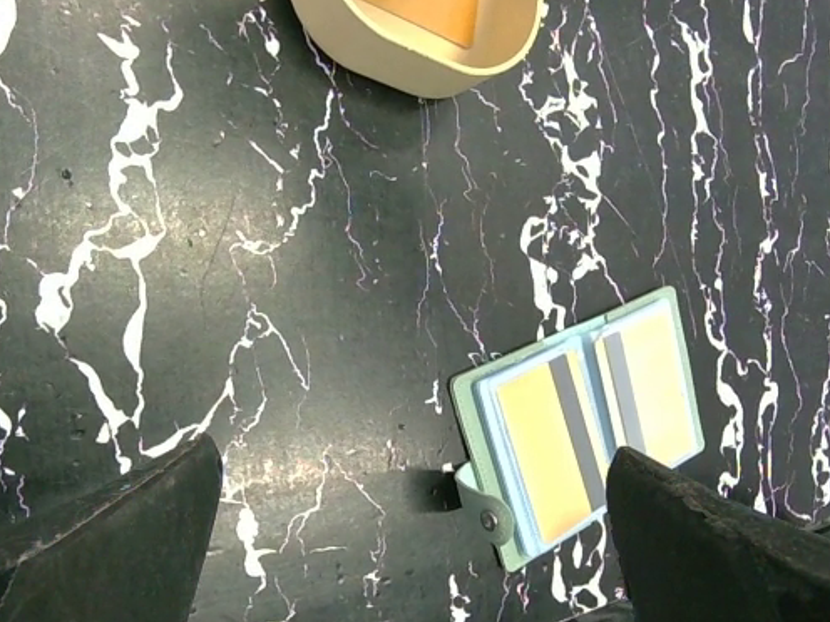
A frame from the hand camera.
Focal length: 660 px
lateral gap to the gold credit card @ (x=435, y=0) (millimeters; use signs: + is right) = 8
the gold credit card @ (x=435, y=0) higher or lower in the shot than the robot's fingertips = higher
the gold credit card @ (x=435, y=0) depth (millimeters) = 291
